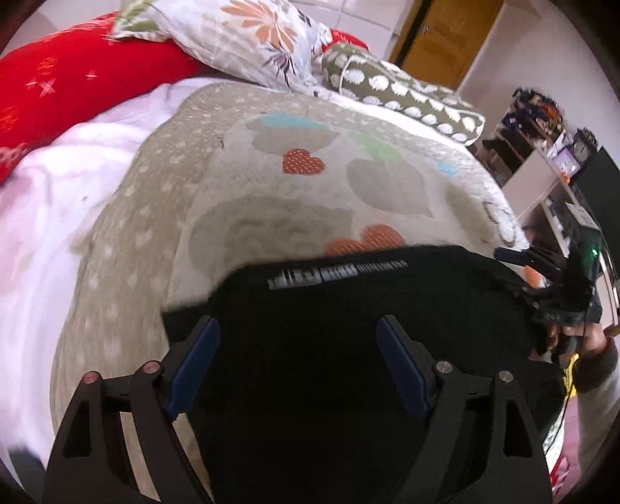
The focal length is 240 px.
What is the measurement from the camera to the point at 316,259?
194mm

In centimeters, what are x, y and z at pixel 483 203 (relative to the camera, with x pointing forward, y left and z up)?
(31.8, -32.3, 8.7)

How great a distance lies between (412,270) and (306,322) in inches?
4.53

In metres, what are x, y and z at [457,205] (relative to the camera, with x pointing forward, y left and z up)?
(0.292, -0.237, 0.072)

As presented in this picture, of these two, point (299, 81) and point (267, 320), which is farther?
point (299, 81)

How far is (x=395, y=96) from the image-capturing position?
37.6 centimetres

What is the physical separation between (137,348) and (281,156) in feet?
0.724

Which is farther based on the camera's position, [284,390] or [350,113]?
[350,113]

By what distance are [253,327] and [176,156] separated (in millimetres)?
190

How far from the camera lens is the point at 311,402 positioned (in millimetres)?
129

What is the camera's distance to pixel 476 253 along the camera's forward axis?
23.6 centimetres

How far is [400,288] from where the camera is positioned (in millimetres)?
186

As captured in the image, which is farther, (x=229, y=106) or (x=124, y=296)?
(x=229, y=106)

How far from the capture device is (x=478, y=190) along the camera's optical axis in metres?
0.348

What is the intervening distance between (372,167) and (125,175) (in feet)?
0.916

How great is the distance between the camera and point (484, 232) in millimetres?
282

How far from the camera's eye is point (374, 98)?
382 millimetres

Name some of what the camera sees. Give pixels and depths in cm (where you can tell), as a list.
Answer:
- pink blanket (58,186)
- heart-patterned quilt (295,182): 22.7 cm
